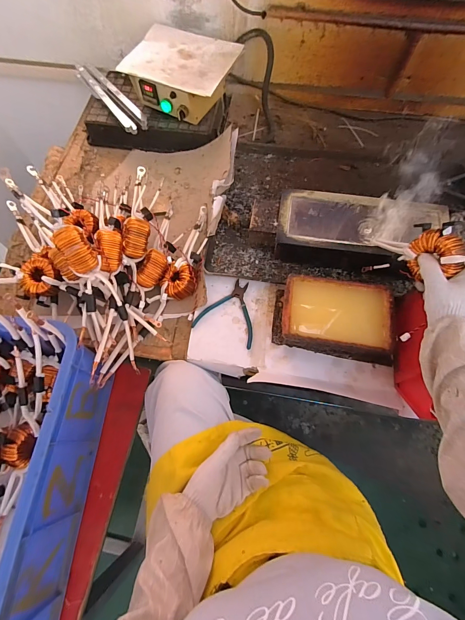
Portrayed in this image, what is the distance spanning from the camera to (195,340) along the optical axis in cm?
60.6

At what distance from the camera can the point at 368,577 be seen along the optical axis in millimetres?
236

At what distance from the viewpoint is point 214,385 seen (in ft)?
1.892

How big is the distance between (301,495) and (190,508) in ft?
0.559

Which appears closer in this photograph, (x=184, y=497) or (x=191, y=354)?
(x=184, y=497)

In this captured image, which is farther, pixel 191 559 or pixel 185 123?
pixel 185 123

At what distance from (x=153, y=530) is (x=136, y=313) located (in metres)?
0.361

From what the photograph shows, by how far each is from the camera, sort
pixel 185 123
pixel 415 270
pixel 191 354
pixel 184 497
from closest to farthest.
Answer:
pixel 184 497
pixel 415 270
pixel 191 354
pixel 185 123

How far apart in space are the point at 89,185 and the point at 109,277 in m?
0.363

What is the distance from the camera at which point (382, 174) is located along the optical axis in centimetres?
75.6

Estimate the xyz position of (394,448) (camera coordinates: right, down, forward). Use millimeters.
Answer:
(630, 537, 1176)

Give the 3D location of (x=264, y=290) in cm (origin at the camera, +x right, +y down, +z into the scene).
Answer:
(7.0, -4.2, 65.0)

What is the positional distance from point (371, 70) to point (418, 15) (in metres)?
0.131

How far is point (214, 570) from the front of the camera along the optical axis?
15.64 inches

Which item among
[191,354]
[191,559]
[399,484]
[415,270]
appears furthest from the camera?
[399,484]

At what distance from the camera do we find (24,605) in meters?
0.431

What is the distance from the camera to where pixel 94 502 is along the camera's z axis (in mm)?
564

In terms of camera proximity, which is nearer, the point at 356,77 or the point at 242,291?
the point at 242,291

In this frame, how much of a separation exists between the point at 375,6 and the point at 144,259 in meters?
0.778

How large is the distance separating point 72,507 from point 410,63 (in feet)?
4.139

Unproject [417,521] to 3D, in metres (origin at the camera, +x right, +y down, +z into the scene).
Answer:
(0.653, 0.746, 1.066)

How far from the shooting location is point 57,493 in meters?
0.496

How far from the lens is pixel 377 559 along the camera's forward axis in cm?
40.8
